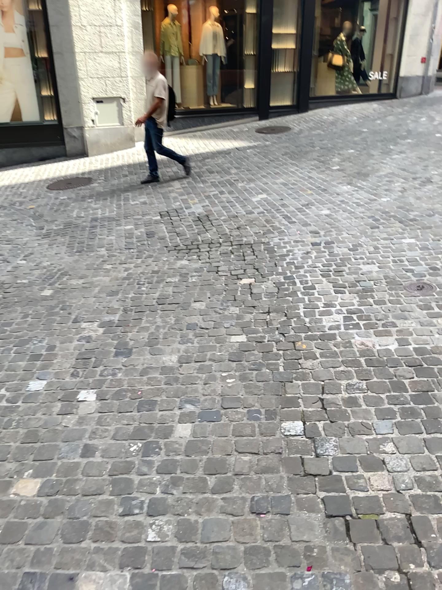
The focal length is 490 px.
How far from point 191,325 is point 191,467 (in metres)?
1.29

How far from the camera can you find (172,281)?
13.0 ft

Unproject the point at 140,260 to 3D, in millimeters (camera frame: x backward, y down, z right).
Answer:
(-4500, -258, -732)

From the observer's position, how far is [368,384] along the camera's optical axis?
244 cm

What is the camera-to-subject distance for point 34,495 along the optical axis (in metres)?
1.93

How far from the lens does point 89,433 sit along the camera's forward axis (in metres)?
2.26

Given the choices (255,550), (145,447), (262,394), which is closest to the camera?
(255,550)

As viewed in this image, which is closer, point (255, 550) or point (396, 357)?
point (255, 550)

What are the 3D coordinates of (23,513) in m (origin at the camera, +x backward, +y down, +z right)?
(-1.85, 0.85, -0.75)

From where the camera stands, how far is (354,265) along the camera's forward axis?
3900mm

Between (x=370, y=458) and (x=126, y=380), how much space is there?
132cm

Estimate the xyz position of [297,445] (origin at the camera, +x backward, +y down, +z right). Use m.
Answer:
(-2.09, 0.67, 0.33)

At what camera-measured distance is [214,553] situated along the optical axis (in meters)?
1.65

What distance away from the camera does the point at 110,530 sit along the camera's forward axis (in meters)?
1.76

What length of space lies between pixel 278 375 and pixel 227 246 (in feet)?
7.33

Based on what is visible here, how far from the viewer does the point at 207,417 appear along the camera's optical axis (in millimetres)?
2316

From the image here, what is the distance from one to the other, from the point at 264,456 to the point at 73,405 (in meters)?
1.03

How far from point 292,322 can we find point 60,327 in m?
1.58

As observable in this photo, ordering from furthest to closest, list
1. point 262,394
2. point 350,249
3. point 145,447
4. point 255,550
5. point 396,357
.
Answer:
point 350,249
point 396,357
point 262,394
point 145,447
point 255,550

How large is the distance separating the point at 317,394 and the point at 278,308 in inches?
38.9

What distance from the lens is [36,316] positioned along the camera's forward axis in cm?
358

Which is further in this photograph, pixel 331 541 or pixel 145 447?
pixel 145 447
